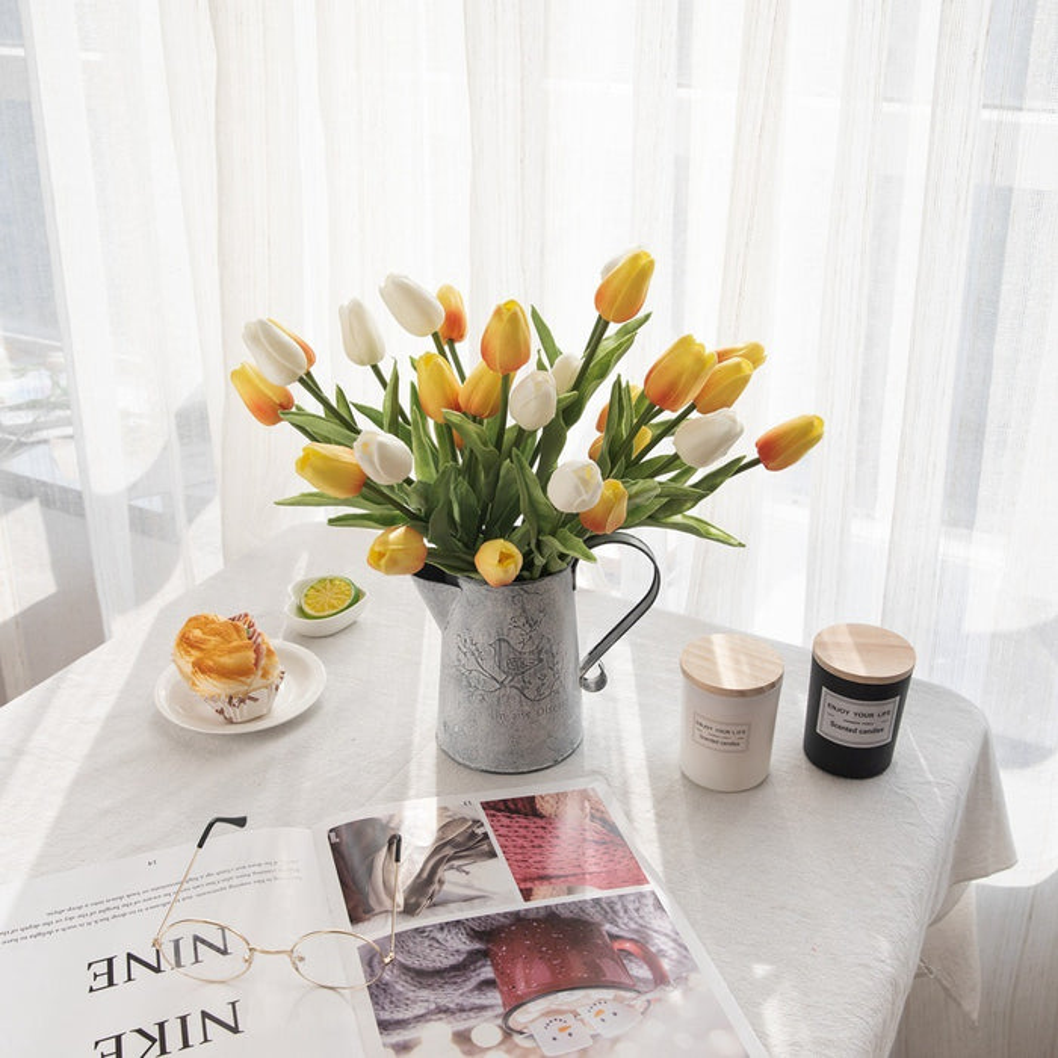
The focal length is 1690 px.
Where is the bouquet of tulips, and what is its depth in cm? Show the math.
Pixel: (513, 433)
Endpoints: (250, 410), (821, 433)
Span in pixels = √((821 - 250)² + (433 - 410)²) = 571 px
Physical span ≈ 36.5 cm
Depth = focal length · physical span / span in pixels = 1690 · 36.5 / 571 = 108.0 cm
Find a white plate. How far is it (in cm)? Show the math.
Pixel: (281, 711)
Endpoints: (160, 712), (325, 679)
Span in pixels = √((325 - 160)² + (712 - 679)²) = 168 px
Physical span ≈ 12.5 cm
Depth = focal length · physical span / span in pixels = 1690 · 12.5 / 168 = 125.7 cm
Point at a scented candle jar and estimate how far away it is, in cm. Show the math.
Pixel: (729, 711)
Endpoints: (724, 789), (733, 634)
Span in pixels = √((733 - 724)² + (789 - 634)²) = 155 px
Physical span ≈ 10.5 cm
Depth = focal length · physical span / span in pixels = 1690 · 10.5 / 155 = 114.5 cm
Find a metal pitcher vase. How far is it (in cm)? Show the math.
Pixel: (517, 665)
Endpoints: (466, 762), (599, 535)
Span in pixels = √((599 - 466)² + (762 - 535)²) = 263 px
Physical span ≈ 17.7 cm
Depth = focal length · physical span / span in pixels = 1690 · 17.7 / 263 = 113.7 cm
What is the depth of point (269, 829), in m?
1.127
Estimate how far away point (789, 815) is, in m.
1.141
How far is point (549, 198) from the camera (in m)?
1.548
